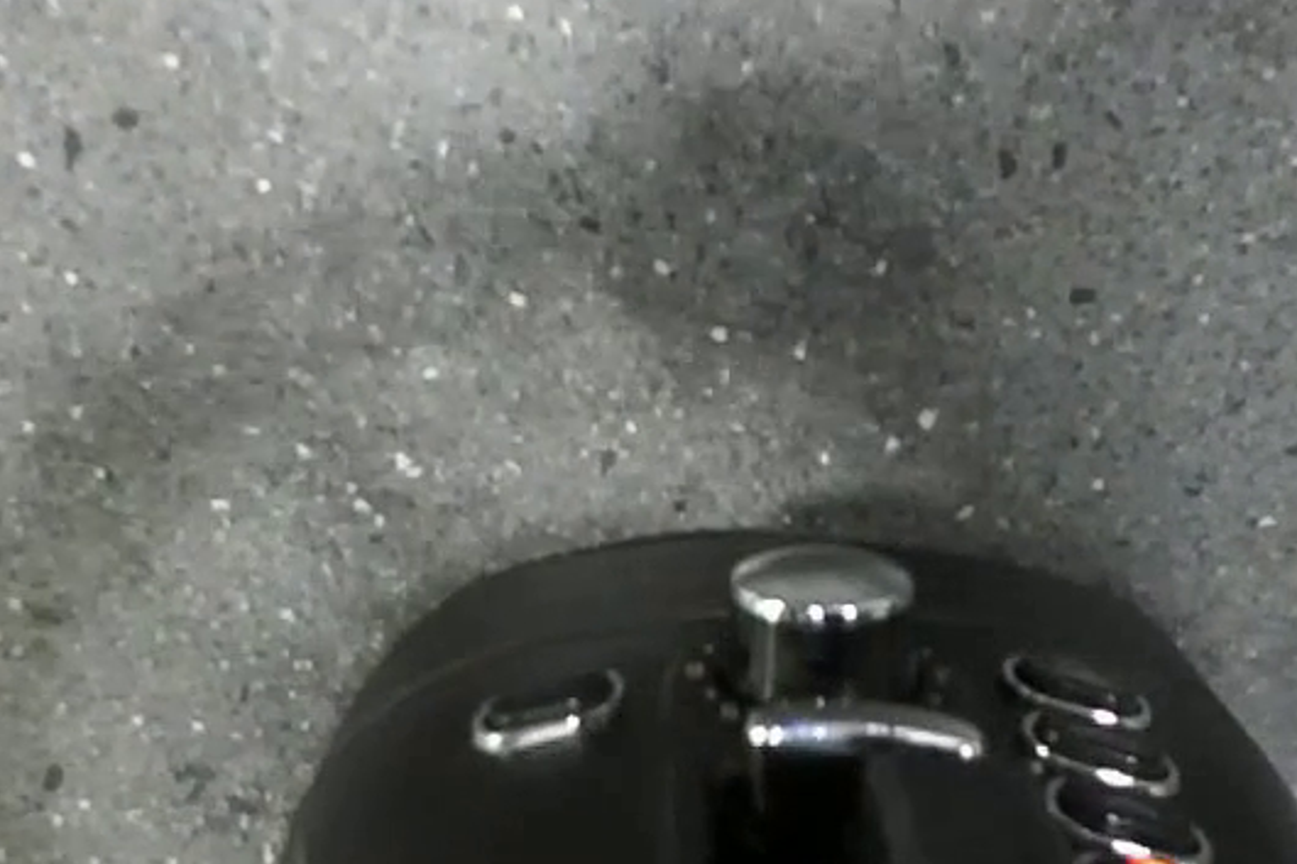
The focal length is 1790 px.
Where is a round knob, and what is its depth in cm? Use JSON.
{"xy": [825, 595], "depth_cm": 21.8}
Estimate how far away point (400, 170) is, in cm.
26.1
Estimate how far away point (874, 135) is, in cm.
26.1
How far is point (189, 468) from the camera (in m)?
0.281
